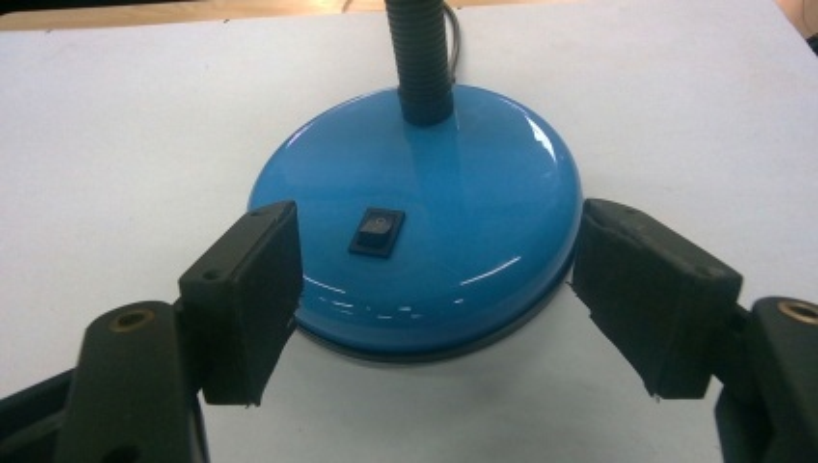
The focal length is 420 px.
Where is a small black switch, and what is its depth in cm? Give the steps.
Location: (379, 228)
Endpoints: (359, 225), (394, 238)
Size in the image = √((394 - 359)² + (238 - 225)²) = 37 px
True size ≈ 1.3 cm
Distance = focal length × true size / size in the image = 420 × 1.3 / 37 = 14.8 cm
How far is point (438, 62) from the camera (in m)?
0.17
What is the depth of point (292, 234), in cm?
9.6
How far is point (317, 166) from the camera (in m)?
0.18
